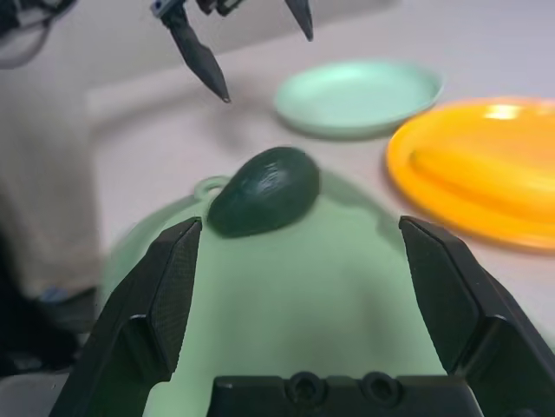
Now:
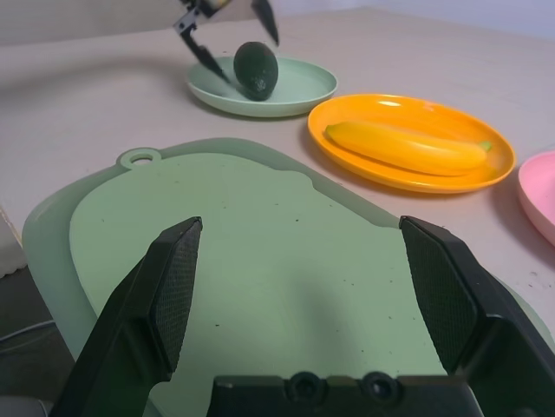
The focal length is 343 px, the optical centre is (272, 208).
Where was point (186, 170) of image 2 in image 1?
hidden
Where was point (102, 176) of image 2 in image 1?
[180, 206]
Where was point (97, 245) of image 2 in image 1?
hidden
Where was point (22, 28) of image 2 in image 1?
[159, 61]
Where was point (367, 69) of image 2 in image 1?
[492, 65]
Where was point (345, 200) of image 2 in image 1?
hidden
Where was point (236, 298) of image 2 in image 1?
[258, 352]
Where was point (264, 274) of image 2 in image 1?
[294, 330]
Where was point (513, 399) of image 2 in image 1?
on the gripper
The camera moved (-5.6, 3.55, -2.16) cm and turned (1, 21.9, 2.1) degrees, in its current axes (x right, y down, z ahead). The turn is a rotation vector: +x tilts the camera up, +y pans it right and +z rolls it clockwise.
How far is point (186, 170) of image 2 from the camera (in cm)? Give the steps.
Match in image 1: hidden, so can't triangulate
Estimated depth ~ 29.7 cm
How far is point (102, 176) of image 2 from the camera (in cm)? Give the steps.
Match in image 1: (180, 206)
Lens distortion: small
Without the rotation = (180, 206) rotated by (-1, -21.9, -2.1) degrees = (14, 219)
Disparity in x = 14 - 102 = -88 px
Pixels from centre = 14 - 272 = -258 px
Depth = (focal length * move right - pixels from centre * move ahead) / disparity = (343 * (-5.6) - (-258) * (-2.16)) / (-88) = (-1920.8 - 557.28) / (-88) = -2478.08 / (-88) = 28.2 cm
